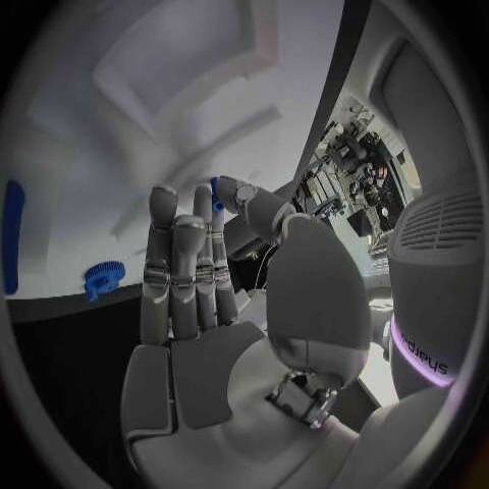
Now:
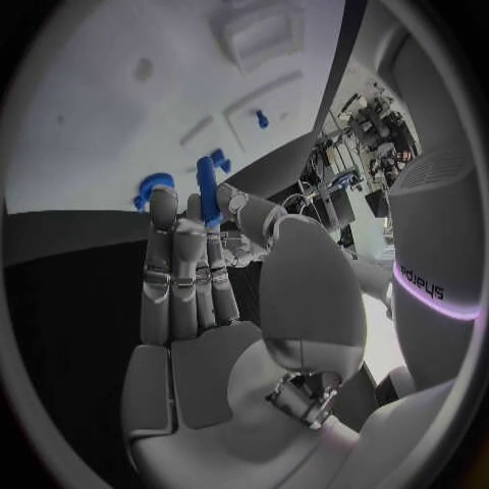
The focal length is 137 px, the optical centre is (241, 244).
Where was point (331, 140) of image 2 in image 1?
[311, 171]
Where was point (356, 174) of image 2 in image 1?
[338, 201]
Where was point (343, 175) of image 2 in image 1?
[326, 205]
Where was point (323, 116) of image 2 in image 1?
[308, 159]
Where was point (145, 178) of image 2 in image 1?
[91, 267]
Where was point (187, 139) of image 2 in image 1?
[124, 226]
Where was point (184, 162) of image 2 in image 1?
[131, 246]
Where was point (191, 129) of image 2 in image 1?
[123, 217]
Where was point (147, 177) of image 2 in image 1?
[95, 266]
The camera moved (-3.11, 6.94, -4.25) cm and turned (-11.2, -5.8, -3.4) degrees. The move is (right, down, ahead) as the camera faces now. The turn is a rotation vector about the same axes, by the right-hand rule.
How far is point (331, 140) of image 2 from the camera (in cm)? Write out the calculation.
Same point in image 1: (311, 171)
Lens distortion: too large to triangulate
Depth ≈ 97.1 cm
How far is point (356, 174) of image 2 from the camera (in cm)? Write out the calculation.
Same point in image 1: (338, 201)
Lens distortion: too large to triangulate
Depth ≈ 101.3 cm
